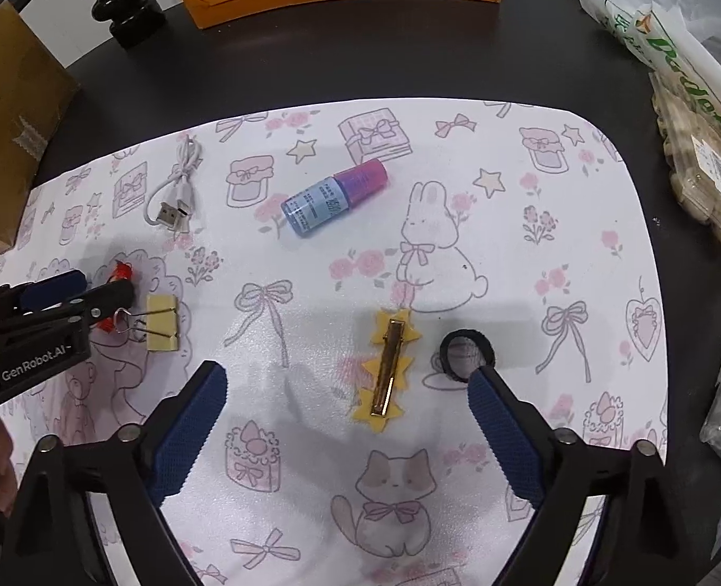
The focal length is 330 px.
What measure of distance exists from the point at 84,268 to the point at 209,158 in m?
0.133

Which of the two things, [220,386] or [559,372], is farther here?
[559,372]

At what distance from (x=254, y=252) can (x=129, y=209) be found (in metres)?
0.118

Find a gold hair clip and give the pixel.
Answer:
[388,369]

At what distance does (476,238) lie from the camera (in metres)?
0.160

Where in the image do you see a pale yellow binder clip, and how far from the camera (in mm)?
(162,322), 160 mm

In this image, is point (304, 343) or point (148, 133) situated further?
point (148, 133)

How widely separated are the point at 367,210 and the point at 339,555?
0.610ft

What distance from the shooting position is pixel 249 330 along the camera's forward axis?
0.522 ft

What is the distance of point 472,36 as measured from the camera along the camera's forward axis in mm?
201

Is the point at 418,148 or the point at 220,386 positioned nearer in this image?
the point at 220,386

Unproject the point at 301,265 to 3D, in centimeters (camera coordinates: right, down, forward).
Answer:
(-3.0, -1.4, 16.5)

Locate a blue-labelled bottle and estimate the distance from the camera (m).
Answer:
(334,198), 0.154 m

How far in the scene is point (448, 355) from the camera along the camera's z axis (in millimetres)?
148

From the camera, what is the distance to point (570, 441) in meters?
0.065

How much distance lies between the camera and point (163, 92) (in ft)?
0.716

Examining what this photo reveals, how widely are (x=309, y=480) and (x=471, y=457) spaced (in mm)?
79

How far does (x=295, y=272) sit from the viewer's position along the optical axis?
16.4 centimetres

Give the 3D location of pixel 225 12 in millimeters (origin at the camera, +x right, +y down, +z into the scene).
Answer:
(-143, -299, 227)

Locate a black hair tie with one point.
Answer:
(465,355)

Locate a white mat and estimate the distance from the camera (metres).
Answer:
(451,271), 0.157 metres

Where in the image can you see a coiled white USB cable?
(175, 190)

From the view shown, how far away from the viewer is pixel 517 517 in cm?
12.5
